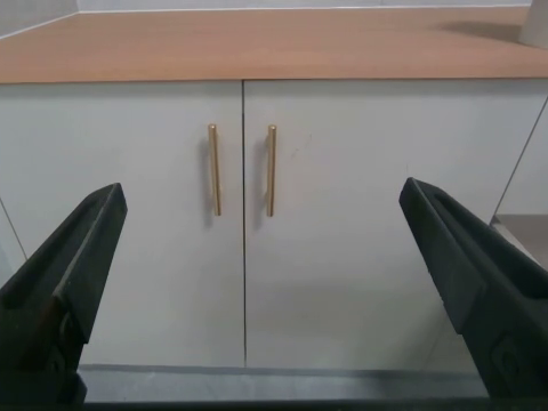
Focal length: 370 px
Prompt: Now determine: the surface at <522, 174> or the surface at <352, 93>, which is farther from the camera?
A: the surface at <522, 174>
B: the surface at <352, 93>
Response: A

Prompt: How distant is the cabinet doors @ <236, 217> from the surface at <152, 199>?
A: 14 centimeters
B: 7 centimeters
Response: A

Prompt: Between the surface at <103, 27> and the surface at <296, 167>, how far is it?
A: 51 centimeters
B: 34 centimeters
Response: A

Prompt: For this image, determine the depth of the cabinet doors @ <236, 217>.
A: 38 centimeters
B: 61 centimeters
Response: B

